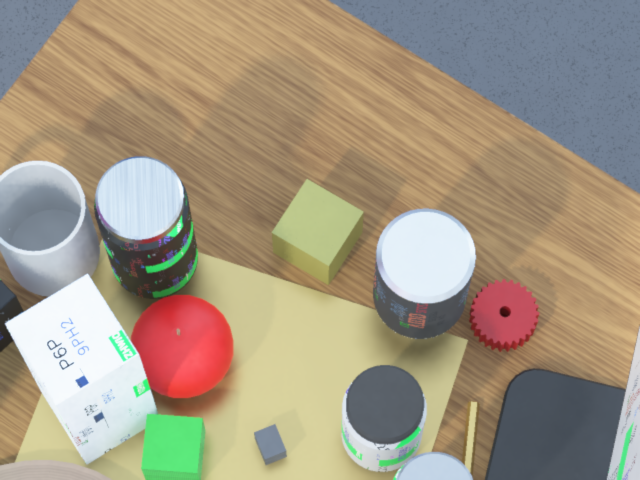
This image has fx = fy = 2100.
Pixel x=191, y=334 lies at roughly 1.58 m from the camera.
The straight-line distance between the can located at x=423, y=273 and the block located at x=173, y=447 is 0.23 m.
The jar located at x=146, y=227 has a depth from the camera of 1.53 m.
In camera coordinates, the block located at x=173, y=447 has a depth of 1.59 m.
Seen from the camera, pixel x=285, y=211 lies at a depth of 1.64 m.
